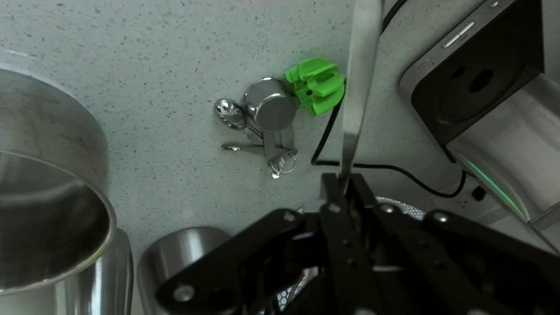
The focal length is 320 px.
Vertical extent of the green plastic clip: 5.6 cm
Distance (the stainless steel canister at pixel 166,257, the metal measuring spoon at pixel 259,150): 20.7 cm
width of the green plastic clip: 4.9 cm
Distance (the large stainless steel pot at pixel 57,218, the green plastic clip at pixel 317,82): 28.0 cm
